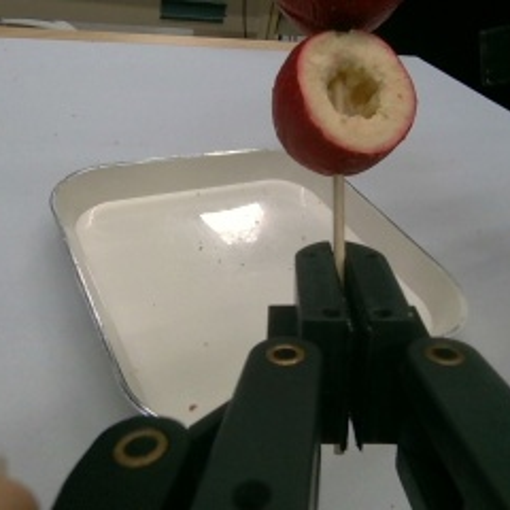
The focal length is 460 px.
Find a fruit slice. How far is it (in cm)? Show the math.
Pixel: (345, 100)
Edge pixels: (289, 153), (391, 51)
Span in pixels = √((391 - 289)² + (153 - 51)²) = 144 px
Actual span ≈ 2.6 cm
Depth = focal length · actual span / span in pixels = 460 · 2.6 / 144 = 8.3 cm
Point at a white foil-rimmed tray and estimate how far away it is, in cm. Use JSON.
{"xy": [188, 228], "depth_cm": 22.5}
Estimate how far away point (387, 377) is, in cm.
7.6
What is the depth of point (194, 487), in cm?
5.8
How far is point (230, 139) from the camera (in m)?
0.311
